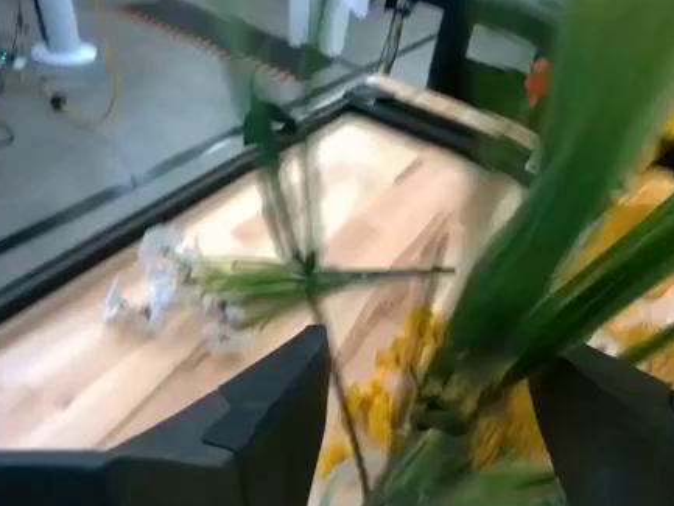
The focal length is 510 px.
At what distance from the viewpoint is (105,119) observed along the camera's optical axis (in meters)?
2.32

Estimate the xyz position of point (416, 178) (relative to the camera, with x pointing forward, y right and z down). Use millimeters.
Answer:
(652, 105, -97)

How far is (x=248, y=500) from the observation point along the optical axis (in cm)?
6.2

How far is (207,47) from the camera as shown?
10.022ft

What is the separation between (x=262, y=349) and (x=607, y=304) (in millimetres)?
362

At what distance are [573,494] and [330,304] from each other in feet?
1.27

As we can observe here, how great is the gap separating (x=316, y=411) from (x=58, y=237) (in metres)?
1.87

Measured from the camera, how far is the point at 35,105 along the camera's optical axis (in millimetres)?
2330

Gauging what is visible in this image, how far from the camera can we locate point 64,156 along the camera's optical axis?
207.0cm

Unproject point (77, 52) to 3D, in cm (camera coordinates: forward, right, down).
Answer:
(275.8, -134.7, -104.7)

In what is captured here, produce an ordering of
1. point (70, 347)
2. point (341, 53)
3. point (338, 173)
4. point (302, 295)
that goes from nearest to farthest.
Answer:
point (70, 347), point (302, 295), point (338, 173), point (341, 53)

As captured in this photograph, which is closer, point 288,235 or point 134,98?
point 288,235

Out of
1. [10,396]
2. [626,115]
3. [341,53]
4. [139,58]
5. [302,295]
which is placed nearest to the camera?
[626,115]

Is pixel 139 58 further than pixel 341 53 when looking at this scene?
No

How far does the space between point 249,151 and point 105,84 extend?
2273 mm

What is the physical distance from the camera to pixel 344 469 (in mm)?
346

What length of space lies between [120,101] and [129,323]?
2.32 metres

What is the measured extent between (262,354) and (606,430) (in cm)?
36.5

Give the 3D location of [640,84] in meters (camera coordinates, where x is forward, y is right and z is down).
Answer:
(0.061, 0.039, -0.022)

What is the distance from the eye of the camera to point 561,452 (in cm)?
8.6

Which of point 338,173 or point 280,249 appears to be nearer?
point 280,249

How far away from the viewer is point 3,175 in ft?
6.37

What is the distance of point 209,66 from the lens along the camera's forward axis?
285.5 cm
